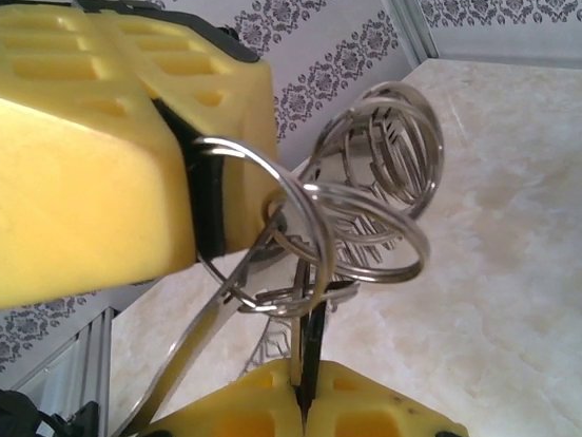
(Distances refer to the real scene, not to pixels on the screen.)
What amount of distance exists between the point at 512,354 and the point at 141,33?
314 millimetres

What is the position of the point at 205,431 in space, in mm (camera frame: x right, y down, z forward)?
(-14, 34, 65)

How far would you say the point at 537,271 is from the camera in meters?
0.327

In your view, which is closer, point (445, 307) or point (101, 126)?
point (101, 126)

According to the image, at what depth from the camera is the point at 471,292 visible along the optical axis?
0.348 m

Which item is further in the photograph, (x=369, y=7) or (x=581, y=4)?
(x=369, y=7)

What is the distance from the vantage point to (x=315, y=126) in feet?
2.476

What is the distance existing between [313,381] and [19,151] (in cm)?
6.0

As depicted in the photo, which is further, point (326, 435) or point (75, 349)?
point (75, 349)

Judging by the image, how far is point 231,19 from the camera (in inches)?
25.37

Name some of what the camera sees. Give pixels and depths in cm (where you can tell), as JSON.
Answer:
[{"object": "small split rings", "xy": [388, 155]}, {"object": "key", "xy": [306, 336], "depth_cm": 8.0}]

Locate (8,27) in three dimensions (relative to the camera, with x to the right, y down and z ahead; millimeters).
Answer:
(-49, -33, 73)

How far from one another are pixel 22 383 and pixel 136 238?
84.5 centimetres

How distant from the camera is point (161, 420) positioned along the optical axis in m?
0.067

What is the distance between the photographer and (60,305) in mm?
712

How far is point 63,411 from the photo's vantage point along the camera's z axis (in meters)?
0.582

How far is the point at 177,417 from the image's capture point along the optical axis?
6.8 cm

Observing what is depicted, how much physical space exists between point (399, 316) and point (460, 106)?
1.093 feet
